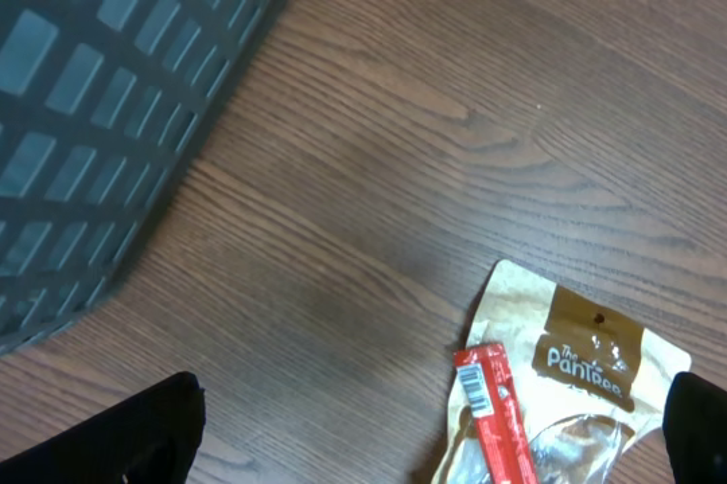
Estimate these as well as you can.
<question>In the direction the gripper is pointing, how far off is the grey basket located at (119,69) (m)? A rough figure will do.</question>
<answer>Looks like 0.11 metres.</answer>
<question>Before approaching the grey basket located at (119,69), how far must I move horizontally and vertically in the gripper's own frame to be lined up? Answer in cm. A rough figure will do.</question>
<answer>Shift 12 centimetres left and 6 centimetres up.</answer>
